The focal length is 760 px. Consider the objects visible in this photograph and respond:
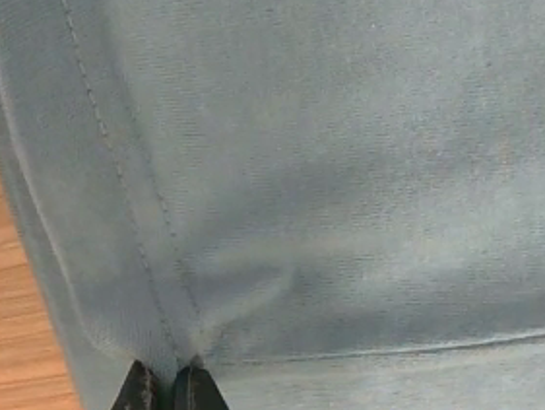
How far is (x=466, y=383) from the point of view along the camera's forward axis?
156 millimetres

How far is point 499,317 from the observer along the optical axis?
0.490 feet

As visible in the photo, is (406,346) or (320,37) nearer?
(320,37)

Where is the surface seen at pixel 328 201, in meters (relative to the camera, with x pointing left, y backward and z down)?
(-0.010, -0.141, 0.000)

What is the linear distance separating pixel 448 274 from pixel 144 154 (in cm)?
6.1

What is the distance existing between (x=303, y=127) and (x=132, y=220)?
0.037 metres

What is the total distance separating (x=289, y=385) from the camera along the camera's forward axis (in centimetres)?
16.0

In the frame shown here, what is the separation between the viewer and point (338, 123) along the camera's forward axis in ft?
0.442

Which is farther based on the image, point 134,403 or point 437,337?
point 437,337

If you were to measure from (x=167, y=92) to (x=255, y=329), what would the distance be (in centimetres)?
5.1

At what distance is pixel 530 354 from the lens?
15.2 centimetres

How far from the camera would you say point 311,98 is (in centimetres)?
13.3

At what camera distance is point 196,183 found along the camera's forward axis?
0.142m

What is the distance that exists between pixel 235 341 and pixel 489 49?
0.072 m

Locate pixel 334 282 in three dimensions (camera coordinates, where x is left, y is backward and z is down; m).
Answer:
(-0.012, -0.148, 0.015)

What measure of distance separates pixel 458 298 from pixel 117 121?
0.072m

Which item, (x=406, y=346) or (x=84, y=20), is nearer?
(x=84, y=20)

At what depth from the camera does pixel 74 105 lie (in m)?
0.133

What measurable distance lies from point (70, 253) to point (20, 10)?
0.159 feet

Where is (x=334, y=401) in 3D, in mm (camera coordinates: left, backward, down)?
(-13, -161, 42)

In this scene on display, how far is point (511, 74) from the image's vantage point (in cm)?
13.0
